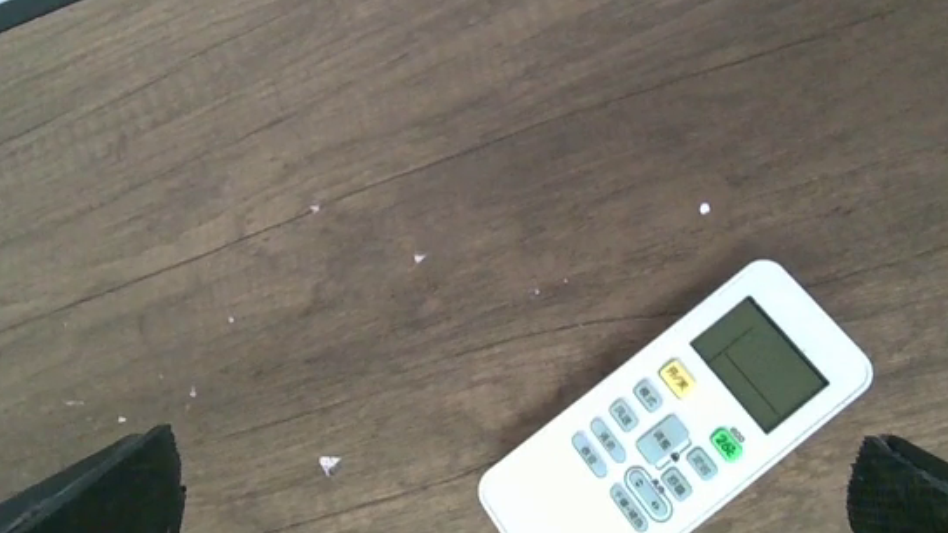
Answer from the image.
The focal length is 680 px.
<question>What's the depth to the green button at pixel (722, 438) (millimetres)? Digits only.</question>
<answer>221</answer>
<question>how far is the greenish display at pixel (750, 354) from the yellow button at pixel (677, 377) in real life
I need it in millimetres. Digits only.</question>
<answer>26</answer>
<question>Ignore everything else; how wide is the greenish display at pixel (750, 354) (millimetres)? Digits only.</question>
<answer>37</answer>
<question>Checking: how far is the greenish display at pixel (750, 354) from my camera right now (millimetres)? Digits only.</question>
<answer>229</answer>
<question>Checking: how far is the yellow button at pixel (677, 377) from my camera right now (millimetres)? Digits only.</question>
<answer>229</answer>
